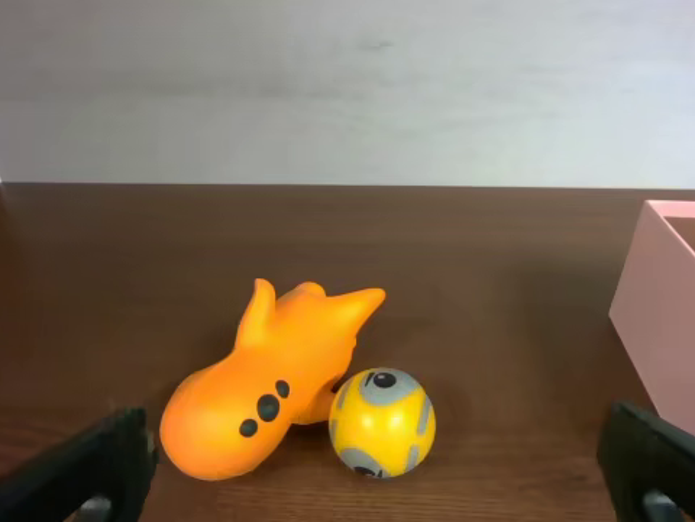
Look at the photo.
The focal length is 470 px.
Give me the fingertip distance to the yellow ball at x=381, y=421. Give it in centimeters. Format: JSON
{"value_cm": 15.2}
Check whether the orange toy at x=236, y=405 lies right of the TCP. Format: JSON
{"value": false}
Forward distance along the gripper's axis, fingertips to the orange toy at x=236, y=405 (centimeters)? Format: JSON
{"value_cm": 10.9}
